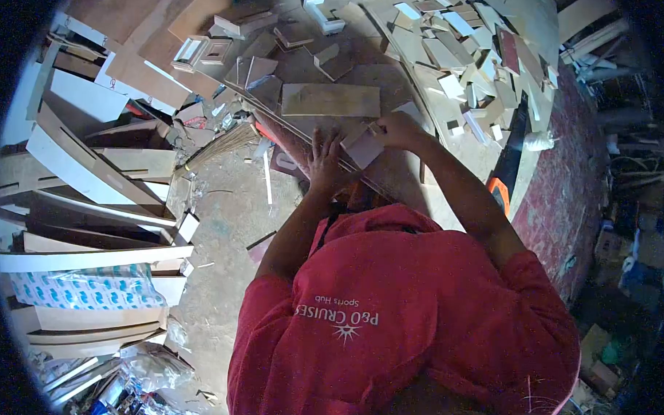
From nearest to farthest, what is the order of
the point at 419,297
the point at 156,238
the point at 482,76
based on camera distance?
the point at 419,297 < the point at 482,76 < the point at 156,238

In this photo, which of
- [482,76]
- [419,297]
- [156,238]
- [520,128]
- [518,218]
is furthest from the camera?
[518,218]

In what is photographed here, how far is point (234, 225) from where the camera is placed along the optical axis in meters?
1.254

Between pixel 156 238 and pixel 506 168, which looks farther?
pixel 156 238

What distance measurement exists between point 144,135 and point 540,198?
2.948 metres

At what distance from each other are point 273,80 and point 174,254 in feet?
4.407

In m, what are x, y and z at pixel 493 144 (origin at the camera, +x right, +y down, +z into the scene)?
(0.481, -0.194, 0.525)

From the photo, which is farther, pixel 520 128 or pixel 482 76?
pixel 520 128

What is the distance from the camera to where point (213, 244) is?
1257 millimetres

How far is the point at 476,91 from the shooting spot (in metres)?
0.487

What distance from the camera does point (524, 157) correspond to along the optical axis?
0.534 metres

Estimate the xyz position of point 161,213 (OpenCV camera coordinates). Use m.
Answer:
(-1.112, 0.032, 1.148)

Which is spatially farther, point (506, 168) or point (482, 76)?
point (506, 168)

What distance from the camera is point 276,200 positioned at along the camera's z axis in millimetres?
1274

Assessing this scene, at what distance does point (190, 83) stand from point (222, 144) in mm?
489

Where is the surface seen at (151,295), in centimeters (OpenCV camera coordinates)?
(-119.3, 57.1, 103.0)

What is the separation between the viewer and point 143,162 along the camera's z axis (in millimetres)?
980

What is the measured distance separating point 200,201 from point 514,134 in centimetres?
160.5

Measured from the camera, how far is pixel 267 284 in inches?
12.48

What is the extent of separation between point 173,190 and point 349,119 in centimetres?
127.9

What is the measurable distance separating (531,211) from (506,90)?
1.306 m

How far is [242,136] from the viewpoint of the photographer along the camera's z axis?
47.13 inches

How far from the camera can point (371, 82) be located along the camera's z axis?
0.500 meters
